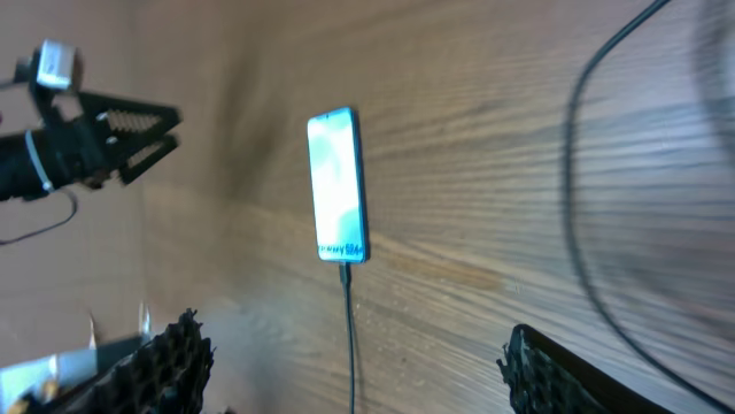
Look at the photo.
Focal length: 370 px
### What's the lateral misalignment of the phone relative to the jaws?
32 millimetres left

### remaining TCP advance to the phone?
roughly 303 millimetres

